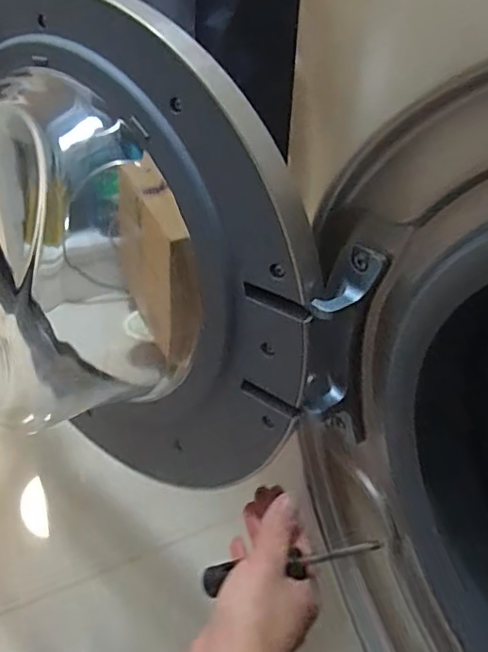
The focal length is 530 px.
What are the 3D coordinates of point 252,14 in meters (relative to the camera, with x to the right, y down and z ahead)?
(0.014, -0.371, 0.576)

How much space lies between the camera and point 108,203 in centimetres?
101.3

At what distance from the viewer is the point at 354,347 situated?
40.4cm

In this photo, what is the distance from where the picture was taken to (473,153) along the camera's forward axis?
265mm

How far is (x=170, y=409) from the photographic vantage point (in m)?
0.48

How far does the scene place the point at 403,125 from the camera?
0.28 m

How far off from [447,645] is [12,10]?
0.53m

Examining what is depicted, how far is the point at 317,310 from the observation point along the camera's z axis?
352mm

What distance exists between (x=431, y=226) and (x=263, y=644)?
0.25 m

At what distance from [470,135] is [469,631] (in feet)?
1.05

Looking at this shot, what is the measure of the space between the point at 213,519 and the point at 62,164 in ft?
1.62

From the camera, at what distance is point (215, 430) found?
1.523ft

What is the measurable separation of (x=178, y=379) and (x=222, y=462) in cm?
7.5

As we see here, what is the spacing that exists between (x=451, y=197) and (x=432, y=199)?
10mm

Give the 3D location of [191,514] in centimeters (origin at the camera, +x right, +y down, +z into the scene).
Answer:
(-7.4, 21.5, 74.5)

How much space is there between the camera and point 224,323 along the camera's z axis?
409 millimetres

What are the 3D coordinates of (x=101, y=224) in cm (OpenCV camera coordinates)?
(-29.1, -20.9, 103.8)

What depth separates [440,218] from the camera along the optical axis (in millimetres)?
301
